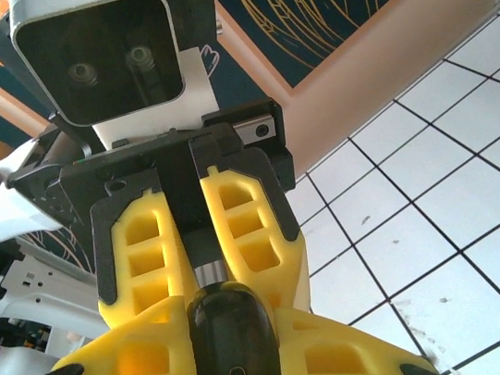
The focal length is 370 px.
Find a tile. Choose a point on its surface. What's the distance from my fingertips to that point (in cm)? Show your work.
Where the fingertips would meet: pixel (240, 324), depth ≈ 9.3 cm
Tile: pixel (456, 315), depth ≈ 38.7 cm
Ahead = object depth − fingertip depth = 38.7 − 9.3 = 29.4 cm
Right of the fingertips ≈ 23.7 cm
Down from the fingertips ≈ 10.0 cm
Straight-line distance = √(ahead² + right² + down²) = √(29.4² + 23.7² + 10.0²) = 39.1 cm
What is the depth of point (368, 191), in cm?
56.7
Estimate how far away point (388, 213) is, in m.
0.52
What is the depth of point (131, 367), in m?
0.07
